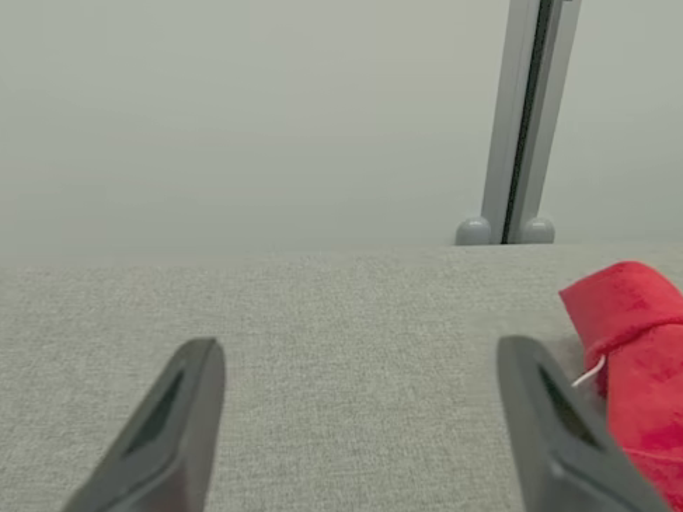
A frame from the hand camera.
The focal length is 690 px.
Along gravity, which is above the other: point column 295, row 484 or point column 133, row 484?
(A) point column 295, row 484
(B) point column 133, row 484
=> B
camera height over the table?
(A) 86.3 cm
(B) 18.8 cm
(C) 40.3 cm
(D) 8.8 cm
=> B
